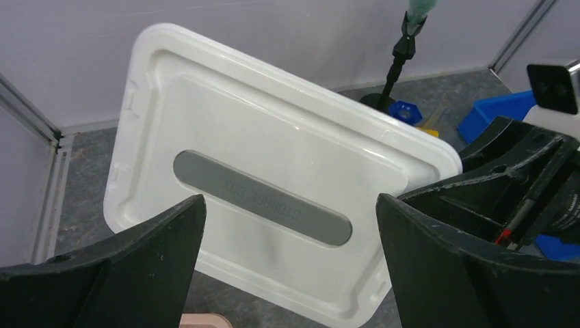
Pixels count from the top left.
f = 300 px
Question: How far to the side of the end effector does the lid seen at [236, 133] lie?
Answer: left 44mm

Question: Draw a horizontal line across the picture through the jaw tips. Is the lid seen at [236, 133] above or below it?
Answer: above

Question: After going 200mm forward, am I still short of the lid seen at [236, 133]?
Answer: no

